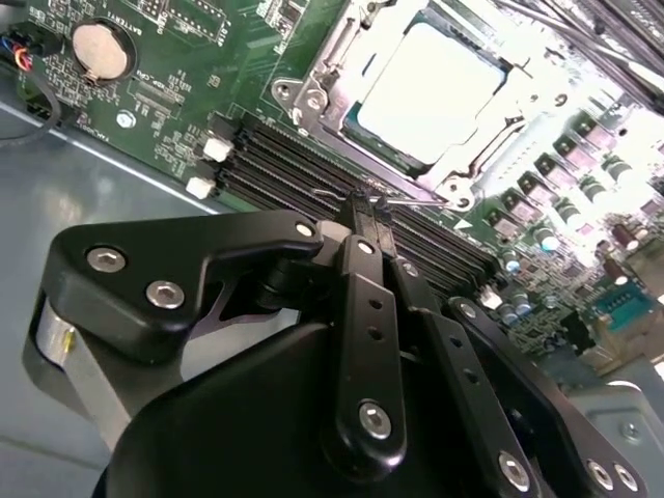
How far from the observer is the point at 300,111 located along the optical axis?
0.165m

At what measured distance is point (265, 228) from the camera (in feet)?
0.340

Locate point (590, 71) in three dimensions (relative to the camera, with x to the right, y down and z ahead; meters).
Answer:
(0.098, -0.066, 0.153)

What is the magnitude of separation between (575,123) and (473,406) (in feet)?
0.463

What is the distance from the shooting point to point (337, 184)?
0.186m

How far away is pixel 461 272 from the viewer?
0.212m

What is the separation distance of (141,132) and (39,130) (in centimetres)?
3.7

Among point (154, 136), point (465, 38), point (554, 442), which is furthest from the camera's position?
point (154, 136)

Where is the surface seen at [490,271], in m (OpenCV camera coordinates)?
(0.080, 0.012, 0.205)

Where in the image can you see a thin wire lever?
(409, 201)

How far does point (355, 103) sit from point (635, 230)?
0.480 ft

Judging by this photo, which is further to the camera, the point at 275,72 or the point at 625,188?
the point at 625,188

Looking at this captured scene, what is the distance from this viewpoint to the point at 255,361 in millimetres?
72

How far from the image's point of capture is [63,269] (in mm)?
67

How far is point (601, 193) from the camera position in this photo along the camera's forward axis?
175 millimetres

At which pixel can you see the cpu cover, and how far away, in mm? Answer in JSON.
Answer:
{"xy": [316, 99], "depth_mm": 161}

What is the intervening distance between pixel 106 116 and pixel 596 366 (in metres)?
0.268

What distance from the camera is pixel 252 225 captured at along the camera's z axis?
0.335 feet

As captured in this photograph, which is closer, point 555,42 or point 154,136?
point 555,42
